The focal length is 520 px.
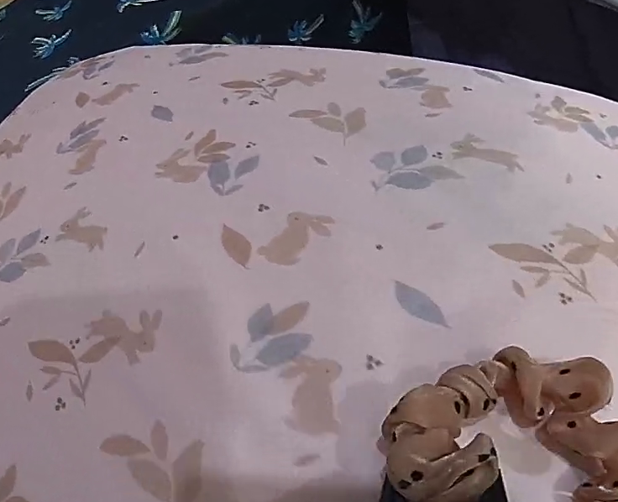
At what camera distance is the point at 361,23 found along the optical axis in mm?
534

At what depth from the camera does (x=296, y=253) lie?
0.17 m

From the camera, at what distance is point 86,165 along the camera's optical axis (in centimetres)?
22.5

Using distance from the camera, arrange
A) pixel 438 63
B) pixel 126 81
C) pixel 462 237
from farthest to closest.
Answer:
pixel 126 81 > pixel 438 63 > pixel 462 237

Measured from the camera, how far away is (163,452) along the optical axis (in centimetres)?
13.3

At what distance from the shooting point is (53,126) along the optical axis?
25.7cm

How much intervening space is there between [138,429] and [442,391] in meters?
0.09

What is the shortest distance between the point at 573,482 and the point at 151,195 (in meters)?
0.18

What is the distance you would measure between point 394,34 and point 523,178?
456 millimetres

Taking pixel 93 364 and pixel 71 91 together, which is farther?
pixel 71 91

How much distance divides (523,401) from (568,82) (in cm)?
43.6

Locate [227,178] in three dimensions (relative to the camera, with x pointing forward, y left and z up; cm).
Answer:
(20.3, 3.3, 2.9)

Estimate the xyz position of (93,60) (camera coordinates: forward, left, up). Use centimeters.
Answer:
(31.0, 14.9, 13.0)

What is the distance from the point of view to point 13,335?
0.17m

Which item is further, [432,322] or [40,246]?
[40,246]

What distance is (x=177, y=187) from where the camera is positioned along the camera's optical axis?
204 millimetres

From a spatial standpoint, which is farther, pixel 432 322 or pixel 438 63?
pixel 438 63

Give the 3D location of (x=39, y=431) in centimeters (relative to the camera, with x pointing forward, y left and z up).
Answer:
(14.1, 8.9, -5.0)

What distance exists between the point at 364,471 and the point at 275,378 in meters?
0.04

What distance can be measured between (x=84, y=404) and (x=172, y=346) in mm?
34

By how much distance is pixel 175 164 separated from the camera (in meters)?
0.21

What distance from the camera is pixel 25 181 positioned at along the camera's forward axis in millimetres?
227

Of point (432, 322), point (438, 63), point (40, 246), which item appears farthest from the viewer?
point (438, 63)
